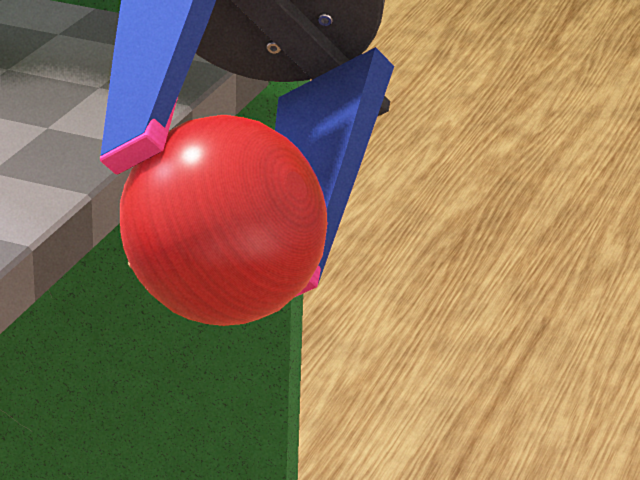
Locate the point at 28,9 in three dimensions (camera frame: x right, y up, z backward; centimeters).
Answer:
(-16.6, 13.1, -102.1)

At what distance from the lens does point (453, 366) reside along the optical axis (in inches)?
85.67

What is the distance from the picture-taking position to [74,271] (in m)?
1.143

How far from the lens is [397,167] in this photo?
8.683ft

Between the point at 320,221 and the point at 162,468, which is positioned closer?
the point at 320,221

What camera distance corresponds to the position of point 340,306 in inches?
90.23

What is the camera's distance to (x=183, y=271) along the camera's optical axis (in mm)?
495

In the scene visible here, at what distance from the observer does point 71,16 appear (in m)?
1.013

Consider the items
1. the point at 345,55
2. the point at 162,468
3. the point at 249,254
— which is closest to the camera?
the point at 249,254

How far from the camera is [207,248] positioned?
0.491 meters

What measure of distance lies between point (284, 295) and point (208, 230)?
3.3 centimetres

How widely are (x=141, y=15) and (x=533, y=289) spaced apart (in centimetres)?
183.6

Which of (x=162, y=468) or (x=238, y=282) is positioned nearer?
(x=238, y=282)

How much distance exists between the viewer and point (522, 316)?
2.284 meters

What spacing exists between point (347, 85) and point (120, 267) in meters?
0.561

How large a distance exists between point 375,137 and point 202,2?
220.9 cm

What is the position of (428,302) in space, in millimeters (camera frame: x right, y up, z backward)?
(140, -80, -2307)

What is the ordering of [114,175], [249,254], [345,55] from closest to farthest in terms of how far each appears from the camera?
[249,254] → [345,55] → [114,175]

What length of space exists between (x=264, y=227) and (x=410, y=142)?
2.239 m

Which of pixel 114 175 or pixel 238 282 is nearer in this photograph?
pixel 238 282

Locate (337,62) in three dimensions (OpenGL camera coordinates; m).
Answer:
(0.006, 0.059, -0.598)

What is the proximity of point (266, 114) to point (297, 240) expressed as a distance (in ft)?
1.775

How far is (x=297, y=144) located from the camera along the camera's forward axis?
23.06 inches
